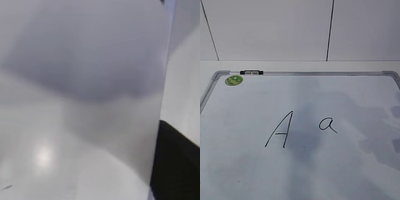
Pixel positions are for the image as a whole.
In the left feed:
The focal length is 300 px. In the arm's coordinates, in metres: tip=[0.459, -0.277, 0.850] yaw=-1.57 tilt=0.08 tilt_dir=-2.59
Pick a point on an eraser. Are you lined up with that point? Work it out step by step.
Eraser: at (71, 82)
Where the gripper would land: (63, 139)
Offset right in the picture ≈ 0.002 m
Offset up in the picture ≈ 0.031 m
Picture right, in the arm's axes = (cos(yaw), sin(yaw)) = (cos(-1.57), sin(-1.57)) = (0.001, -1.000)
Picture up, in the arm's axes = (-sin(yaw), cos(yaw)) = (1.000, 0.001)
Move = offset right × picture right + offset up × picture up = 0.002 × (0.001, -1.000) + 0.031 × (1.000, 0.001) = (0.031, -0.002) m
Target = tip + move = (0.459, -0.277) + (0.031, -0.002) = (0.490, -0.279) m
Length of the move = √(0.031² + (-0.002)²) = 0.031 m
Lined up (within 0.02 m)? 0.031 ≥ 0.02, so no
